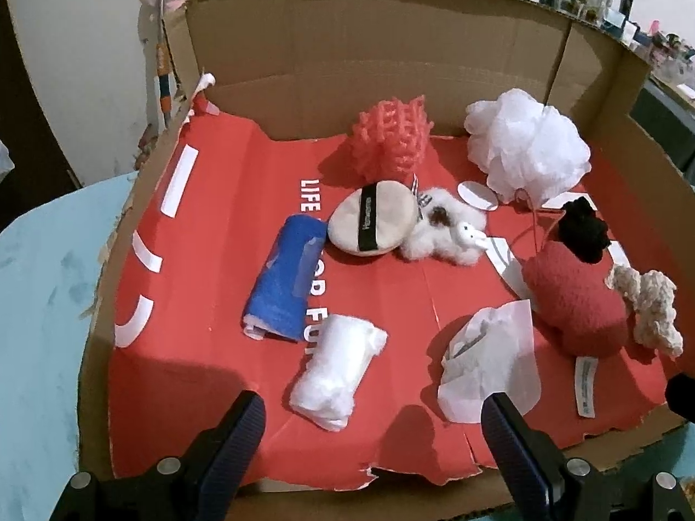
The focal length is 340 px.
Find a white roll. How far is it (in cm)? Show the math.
Location: (336, 376)
Edge pixels: (311, 420), (360, 318)
Size in the image = √((360 - 311)² + (420 - 318)²) = 113 px
True size ≈ 4.8 cm
Depth = focal length · true size / size in the image = 340 · 4.8 / 113 = 14.4 cm
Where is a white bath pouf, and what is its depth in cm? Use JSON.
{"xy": [529, 144], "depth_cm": 18.5}
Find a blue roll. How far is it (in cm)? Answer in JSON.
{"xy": [285, 279], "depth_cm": 16.2}
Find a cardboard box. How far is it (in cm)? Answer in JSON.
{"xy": [609, 101], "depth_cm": 21.1}
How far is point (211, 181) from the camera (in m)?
0.18
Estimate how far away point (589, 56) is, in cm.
17.9
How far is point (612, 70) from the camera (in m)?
0.18
